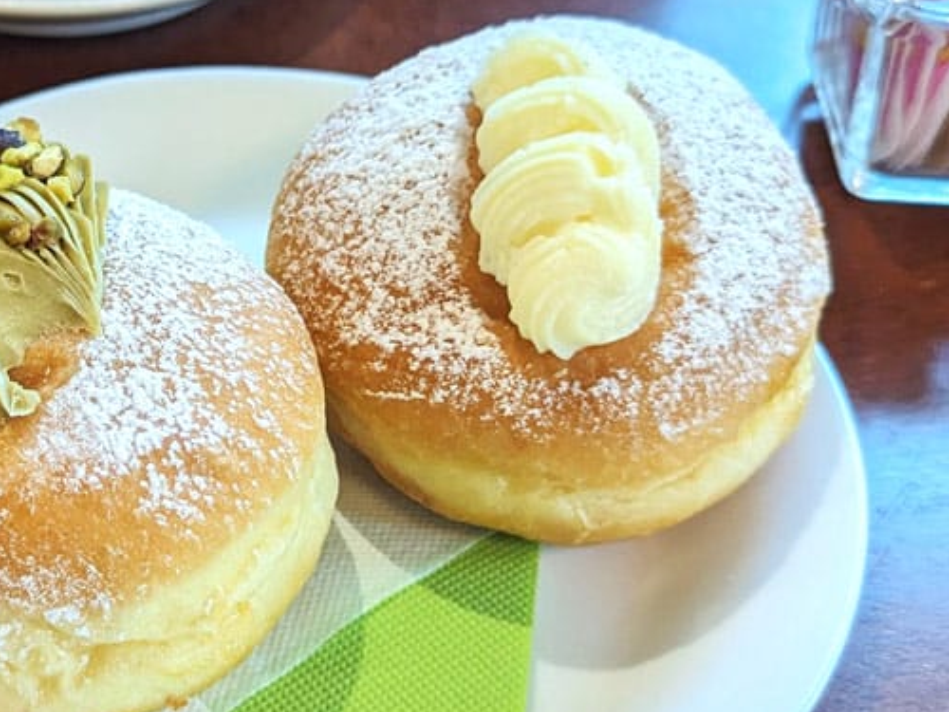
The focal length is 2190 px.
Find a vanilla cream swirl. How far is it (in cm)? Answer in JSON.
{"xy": [568, 196], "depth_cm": 37.6}
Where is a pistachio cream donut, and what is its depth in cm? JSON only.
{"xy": [57, 481], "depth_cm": 35.3}
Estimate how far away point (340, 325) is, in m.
0.390
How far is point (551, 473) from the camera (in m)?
0.374
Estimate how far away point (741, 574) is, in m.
0.378
